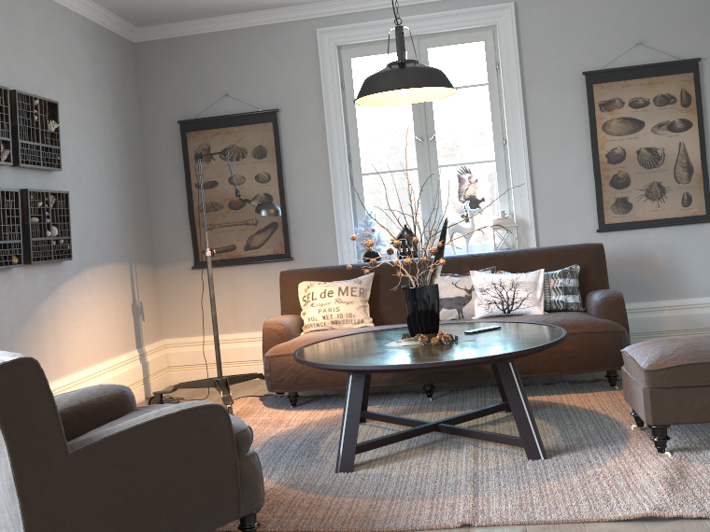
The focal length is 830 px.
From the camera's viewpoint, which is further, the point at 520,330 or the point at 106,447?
the point at 520,330

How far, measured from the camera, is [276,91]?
616 centimetres

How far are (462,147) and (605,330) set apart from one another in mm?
1944

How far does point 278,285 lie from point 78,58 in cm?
214

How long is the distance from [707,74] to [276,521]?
4.44 m

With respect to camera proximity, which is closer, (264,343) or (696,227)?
(264,343)

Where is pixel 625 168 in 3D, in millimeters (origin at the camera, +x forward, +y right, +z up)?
(5807, 1890, 684)

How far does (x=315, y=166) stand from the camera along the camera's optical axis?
20.2 feet

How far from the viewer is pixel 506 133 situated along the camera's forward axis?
593 cm

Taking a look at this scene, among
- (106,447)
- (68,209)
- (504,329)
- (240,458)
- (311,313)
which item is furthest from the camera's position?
(311,313)

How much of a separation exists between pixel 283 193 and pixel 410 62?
2.45 meters

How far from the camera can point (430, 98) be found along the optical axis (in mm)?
4144

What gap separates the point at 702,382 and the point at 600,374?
1.94 m

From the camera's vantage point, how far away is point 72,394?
10.1 ft

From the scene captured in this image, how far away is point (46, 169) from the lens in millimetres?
4735

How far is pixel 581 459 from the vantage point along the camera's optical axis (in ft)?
11.4

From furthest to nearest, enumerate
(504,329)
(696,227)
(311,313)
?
(696,227) > (311,313) > (504,329)

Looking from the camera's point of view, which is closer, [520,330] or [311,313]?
[520,330]

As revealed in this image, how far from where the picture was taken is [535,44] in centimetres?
588

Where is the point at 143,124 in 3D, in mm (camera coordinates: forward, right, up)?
(6324, -1630, 1090)

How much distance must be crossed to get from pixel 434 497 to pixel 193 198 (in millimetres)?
3719

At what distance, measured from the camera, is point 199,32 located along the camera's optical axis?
6207 millimetres

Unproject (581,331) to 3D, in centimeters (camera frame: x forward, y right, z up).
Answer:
(466, 126, -37)
